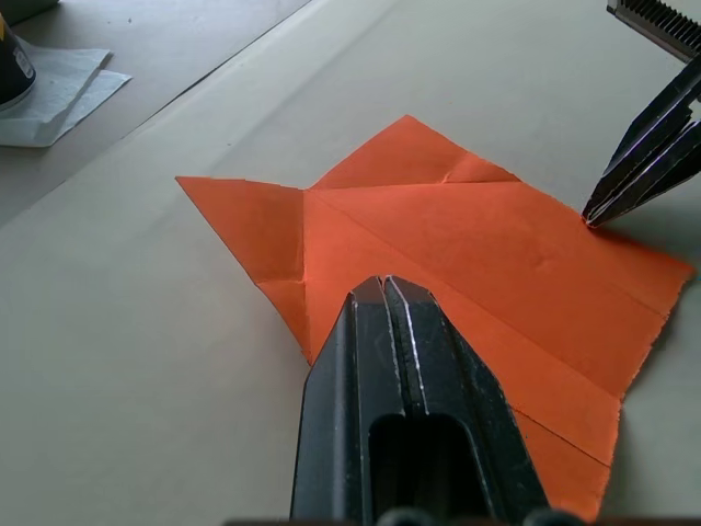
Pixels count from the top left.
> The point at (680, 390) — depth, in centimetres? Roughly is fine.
13 centimetres
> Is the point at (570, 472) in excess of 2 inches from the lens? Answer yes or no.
Yes
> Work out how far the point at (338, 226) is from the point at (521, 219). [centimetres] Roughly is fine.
7 centimetres
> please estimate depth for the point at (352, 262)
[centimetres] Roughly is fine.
15 centimetres
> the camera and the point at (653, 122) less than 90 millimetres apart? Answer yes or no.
No
